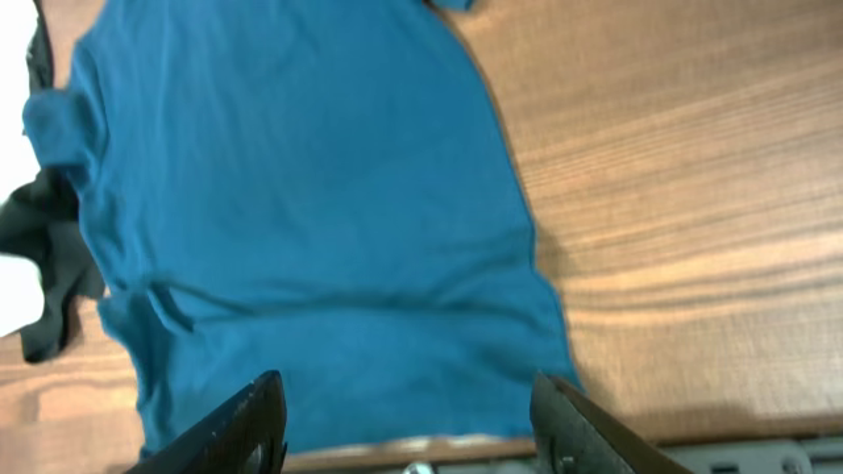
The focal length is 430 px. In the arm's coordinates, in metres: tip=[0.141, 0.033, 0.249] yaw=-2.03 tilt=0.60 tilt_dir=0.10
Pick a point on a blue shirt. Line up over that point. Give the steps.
Blue shirt: at (268, 133)
Spot straight below the gripper: (531, 300)
Error right in the picture ~ -0.268 m
Error up in the picture ~ 0.166 m
Picture right, in the arm's axes = (cos(yaw), sin(yaw)) = (cos(-2.03), sin(-2.03)) = (-0.443, -0.896)
Picture up, in the arm's axes = (-sin(yaw), cos(yaw)) = (0.896, -0.443)
Move = error right * picture right + error up * picture up = -0.268 * (-0.443, -0.896) + 0.166 * (0.896, -0.443) = (0.267, 0.167) m
Target = tip + move = (0.141, 0.033) + (0.267, 0.167) = (0.408, 0.200) m
Length of the move = sqrt(0.267**2 + 0.167**2) = 0.315 m
Already lined up (within 0.02 m)? 0.315 >= 0.02, so no
